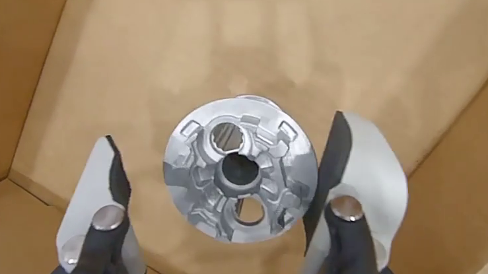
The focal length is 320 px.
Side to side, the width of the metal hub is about 5 cm.
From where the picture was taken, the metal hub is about 12 cm away.
